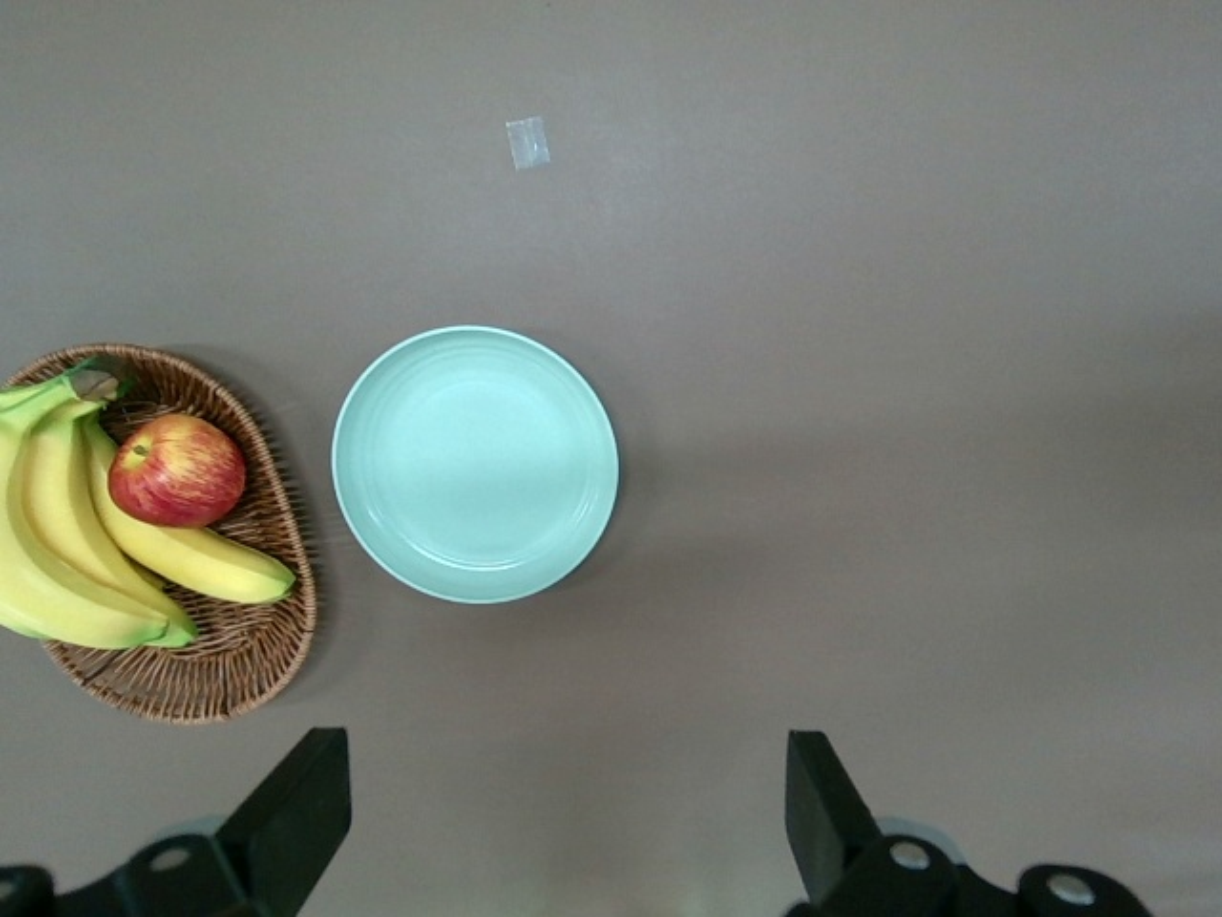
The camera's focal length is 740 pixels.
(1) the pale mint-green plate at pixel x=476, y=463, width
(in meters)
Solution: 0.198 meters.
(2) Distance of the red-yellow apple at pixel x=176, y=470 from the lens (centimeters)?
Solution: 45.9 centimeters.
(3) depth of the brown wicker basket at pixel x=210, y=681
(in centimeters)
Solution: 55.2 centimeters.
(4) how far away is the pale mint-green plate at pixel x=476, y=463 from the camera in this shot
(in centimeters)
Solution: 53.3 centimeters.
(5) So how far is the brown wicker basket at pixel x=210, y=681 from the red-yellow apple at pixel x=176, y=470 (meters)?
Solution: 0.186 meters.
